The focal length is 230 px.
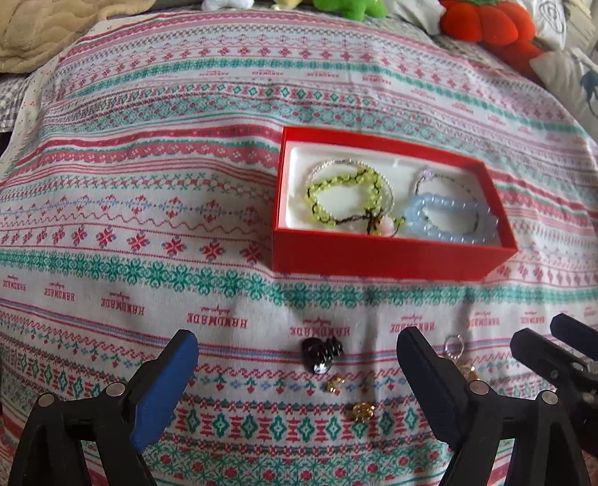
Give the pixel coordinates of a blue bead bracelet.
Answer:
(452, 217)

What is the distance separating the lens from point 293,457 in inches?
5.23

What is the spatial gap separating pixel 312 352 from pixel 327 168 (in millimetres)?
128

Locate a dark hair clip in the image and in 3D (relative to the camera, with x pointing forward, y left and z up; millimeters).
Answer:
(322, 353), at (164, -15, -65)

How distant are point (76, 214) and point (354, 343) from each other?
244mm

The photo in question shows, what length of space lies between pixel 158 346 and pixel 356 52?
43.1cm

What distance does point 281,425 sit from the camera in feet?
0.469

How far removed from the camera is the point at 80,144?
0.708ft

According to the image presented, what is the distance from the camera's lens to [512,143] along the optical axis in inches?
11.83

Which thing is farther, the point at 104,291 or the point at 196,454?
the point at 104,291

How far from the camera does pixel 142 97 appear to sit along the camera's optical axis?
0.251m

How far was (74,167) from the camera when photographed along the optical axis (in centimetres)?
19.6

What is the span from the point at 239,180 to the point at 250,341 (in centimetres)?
12.7

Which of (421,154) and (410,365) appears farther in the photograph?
(421,154)

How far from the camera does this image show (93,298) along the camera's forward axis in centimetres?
15.8

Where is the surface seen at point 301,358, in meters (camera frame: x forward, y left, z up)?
(0.165, -0.001, -0.068)

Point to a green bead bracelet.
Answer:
[344, 198]

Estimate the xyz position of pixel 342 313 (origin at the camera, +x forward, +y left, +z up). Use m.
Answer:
(0.181, -0.029, -0.042)

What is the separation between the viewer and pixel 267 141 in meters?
0.235
